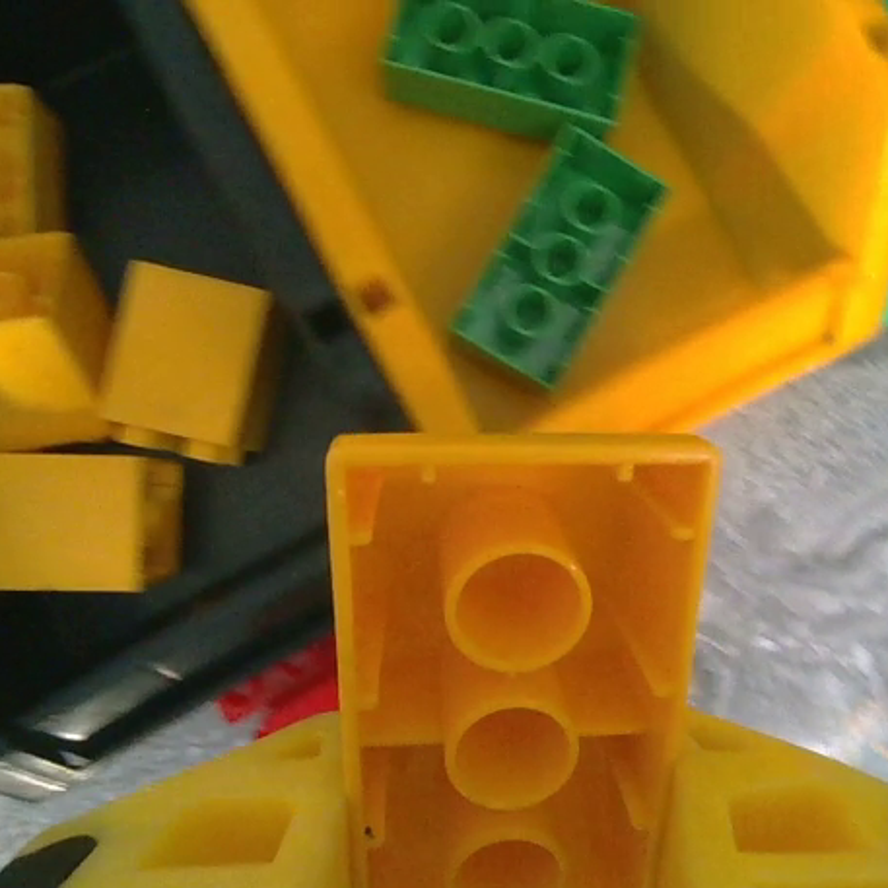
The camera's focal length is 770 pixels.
what's the camera-frame offset from the green brick at pixel x=531, y=309 to the yellow brick at pixel x=53, y=519 (left/right, up/down, forward/back)? [inches] A rough figure will do.
Answer:
4 inches to the left / 2 inches down / 1 inch back.
Work out the camera-relative left/right, up/down and forward/back move that takes the yellow bin at pixel x=778, y=111 to the spot where the yellow brick at pixel x=53, y=519 is. [inches] A rough figure will do.
Answer:
7 inches to the left / 4 inches down / 0 inches back.
Is the green brick at pixel x=531, y=309 less than 3 inches wide?
Answer:
Yes.
